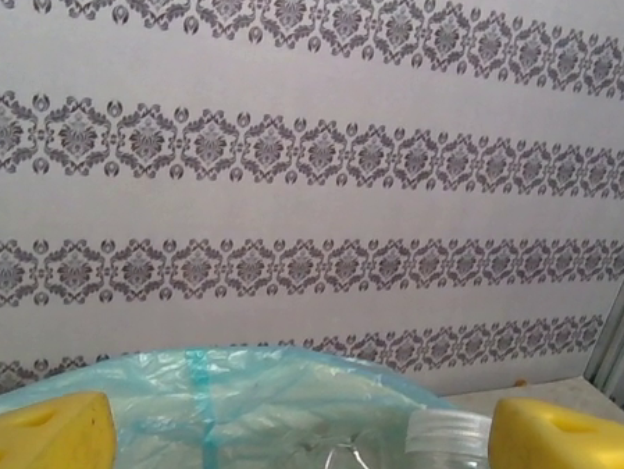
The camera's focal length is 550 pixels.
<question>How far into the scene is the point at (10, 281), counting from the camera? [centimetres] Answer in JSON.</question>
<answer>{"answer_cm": 50.2}</answer>
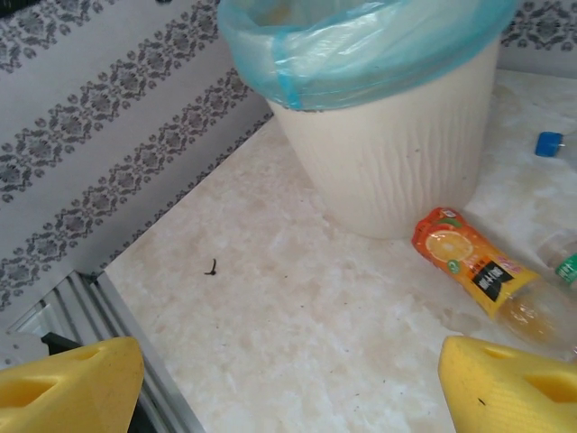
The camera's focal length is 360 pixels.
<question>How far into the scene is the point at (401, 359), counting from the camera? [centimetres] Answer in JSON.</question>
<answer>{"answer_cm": 37.7}</answer>
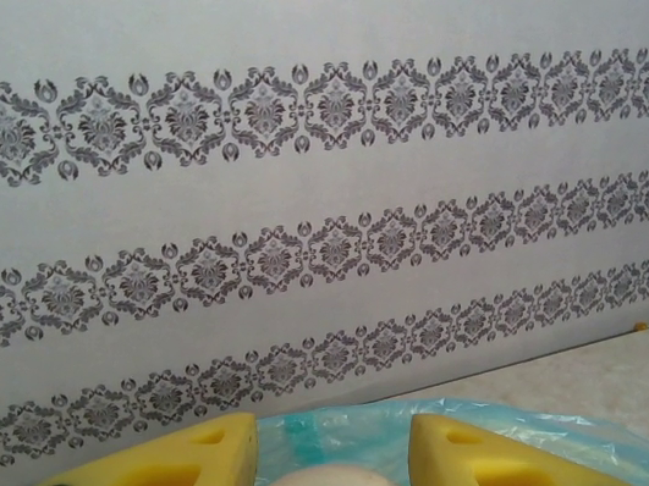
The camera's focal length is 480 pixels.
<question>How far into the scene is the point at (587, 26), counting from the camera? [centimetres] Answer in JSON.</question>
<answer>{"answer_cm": 44.7}</answer>
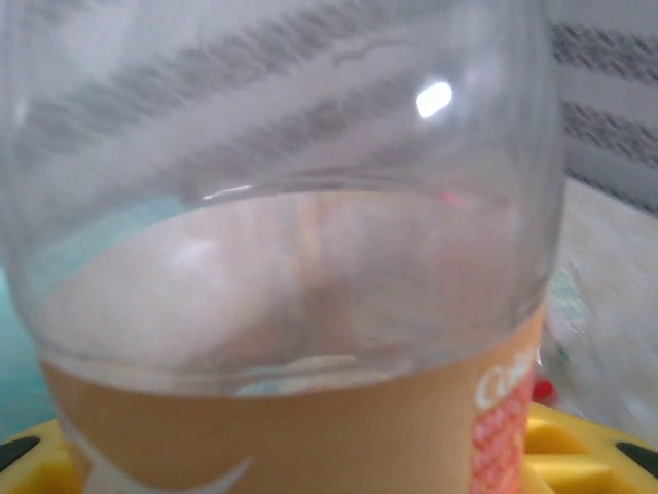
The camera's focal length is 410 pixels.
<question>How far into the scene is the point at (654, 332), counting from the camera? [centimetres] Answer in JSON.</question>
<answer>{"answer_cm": 53.0}</answer>
